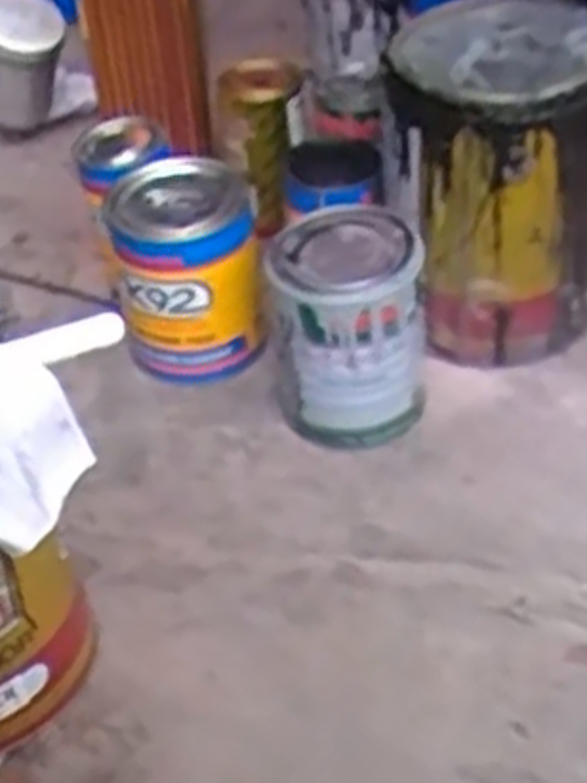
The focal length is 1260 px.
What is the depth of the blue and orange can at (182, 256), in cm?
92.2
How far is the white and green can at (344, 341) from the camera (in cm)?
87.6
